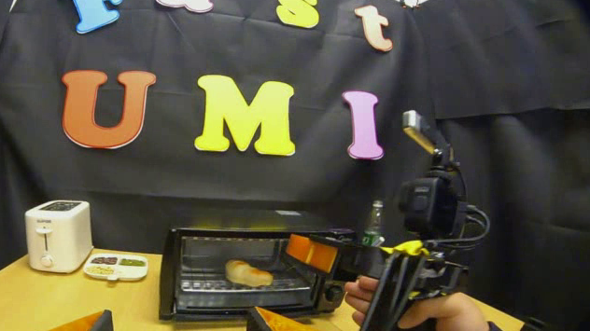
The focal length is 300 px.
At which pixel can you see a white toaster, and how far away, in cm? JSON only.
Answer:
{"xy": [59, 235], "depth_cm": 44.1}

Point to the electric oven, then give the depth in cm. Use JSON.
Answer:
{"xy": [247, 272], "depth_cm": 47.4}

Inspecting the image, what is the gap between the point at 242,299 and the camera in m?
0.455

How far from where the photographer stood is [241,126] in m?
0.928

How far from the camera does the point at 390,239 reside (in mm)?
1081

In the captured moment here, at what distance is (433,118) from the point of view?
46.67 inches

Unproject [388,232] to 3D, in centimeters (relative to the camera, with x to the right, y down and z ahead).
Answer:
(37.2, 27.0, 107.7)

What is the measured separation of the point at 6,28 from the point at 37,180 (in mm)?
659

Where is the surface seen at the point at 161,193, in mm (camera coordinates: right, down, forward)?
(-393, 93, 813)

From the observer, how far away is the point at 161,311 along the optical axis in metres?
0.382

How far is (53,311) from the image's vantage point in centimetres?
30.5

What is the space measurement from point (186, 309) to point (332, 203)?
0.683m

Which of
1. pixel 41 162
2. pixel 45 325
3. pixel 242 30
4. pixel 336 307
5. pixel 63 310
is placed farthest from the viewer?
pixel 242 30

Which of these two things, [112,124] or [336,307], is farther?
[112,124]

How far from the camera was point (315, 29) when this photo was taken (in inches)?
42.97

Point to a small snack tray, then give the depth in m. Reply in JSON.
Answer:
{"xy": [116, 267], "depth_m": 0.531}

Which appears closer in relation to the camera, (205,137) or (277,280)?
(277,280)

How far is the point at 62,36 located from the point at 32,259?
2.769ft

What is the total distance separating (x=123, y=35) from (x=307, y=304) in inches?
40.42

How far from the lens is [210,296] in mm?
440
